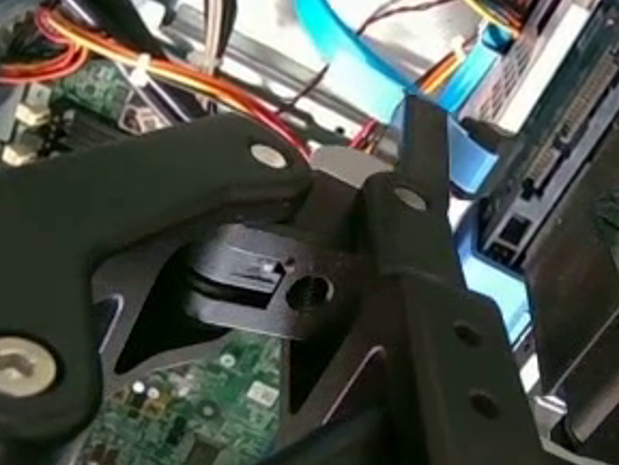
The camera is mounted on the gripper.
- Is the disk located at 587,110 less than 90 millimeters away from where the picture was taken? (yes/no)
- No
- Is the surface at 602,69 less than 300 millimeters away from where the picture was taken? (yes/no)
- Yes
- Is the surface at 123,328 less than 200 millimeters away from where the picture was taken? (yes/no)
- Yes
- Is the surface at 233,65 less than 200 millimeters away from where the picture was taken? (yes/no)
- No
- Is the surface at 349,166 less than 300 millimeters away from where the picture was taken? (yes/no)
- Yes
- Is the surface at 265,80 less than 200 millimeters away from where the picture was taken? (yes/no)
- No
